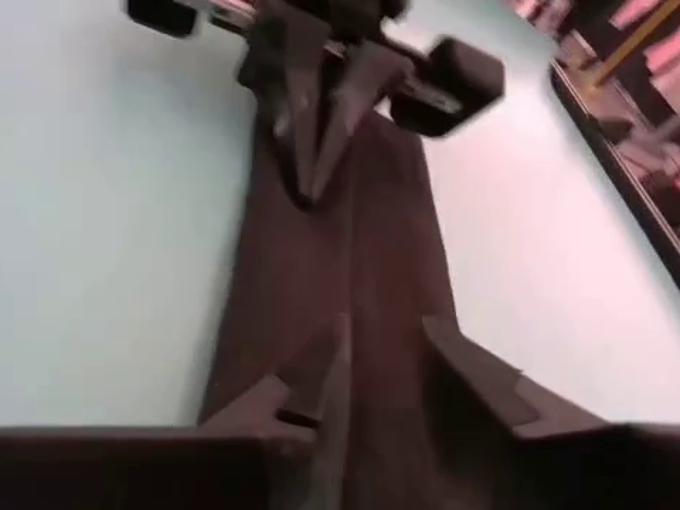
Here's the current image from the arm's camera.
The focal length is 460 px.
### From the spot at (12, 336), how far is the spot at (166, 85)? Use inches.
6.0

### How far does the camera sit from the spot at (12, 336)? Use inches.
5.1

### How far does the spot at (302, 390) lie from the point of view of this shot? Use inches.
2.7

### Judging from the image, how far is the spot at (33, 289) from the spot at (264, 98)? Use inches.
5.5

